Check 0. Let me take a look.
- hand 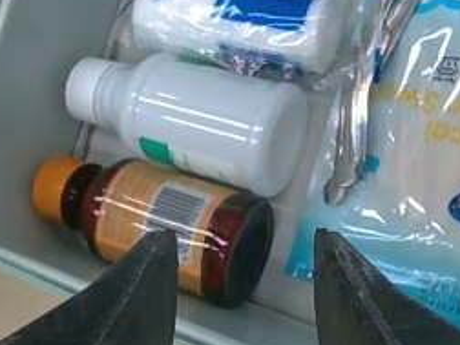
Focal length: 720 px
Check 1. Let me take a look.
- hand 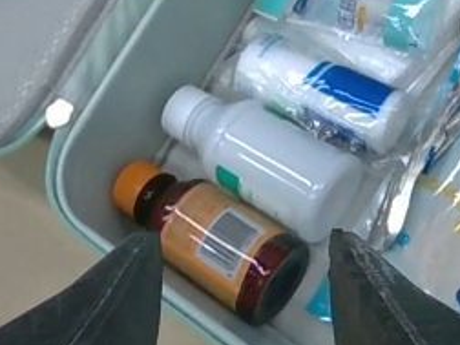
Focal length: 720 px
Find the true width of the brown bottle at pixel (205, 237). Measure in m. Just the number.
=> 0.04
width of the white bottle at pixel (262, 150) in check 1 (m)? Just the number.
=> 0.04
